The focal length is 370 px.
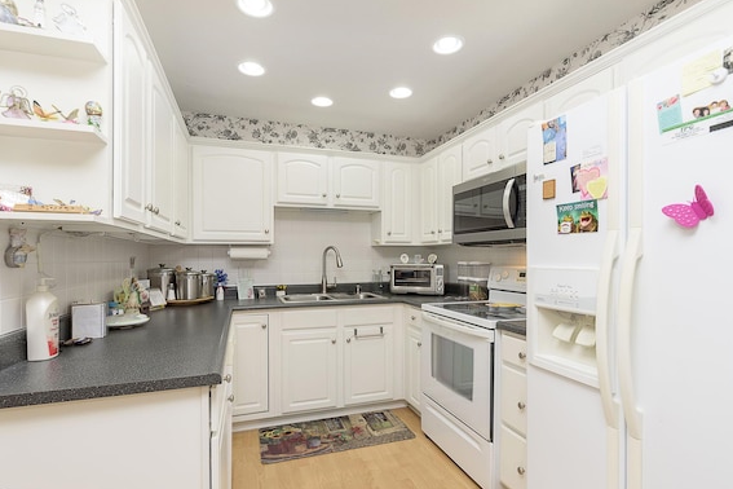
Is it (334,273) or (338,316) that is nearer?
(338,316)

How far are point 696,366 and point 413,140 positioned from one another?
120 inches

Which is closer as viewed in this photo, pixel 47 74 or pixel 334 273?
pixel 47 74

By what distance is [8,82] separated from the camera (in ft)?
3.63

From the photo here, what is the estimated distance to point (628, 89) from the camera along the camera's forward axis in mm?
1099

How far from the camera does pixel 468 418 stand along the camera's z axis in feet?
6.29

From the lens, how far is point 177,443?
1.03m

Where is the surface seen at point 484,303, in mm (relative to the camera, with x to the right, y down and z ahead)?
(796, 400, 2463)

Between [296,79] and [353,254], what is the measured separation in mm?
1548

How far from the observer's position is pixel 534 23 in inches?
72.4

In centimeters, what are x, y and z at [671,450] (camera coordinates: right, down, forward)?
(82, 56, 97)

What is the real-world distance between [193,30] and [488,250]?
7.55ft

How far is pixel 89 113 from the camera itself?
3.69ft

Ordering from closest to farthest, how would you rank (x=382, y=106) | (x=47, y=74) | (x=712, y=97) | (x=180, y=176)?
(x=712, y=97)
(x=47, y=74)
(x=180, y=176)
(x=382, y=106)

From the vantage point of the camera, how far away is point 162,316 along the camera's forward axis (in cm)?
210

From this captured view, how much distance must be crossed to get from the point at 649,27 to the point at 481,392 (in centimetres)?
193

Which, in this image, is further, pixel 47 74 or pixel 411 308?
pixel 411 308

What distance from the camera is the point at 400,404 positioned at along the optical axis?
2.86 metres

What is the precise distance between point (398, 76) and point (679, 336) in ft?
6.65

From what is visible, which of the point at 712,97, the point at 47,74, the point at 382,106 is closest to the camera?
the point at 712,97

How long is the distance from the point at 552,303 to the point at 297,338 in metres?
1.76

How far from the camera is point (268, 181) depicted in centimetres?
288

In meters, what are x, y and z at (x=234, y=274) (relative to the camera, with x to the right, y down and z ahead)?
(-1.09, 0.25, 3.05)
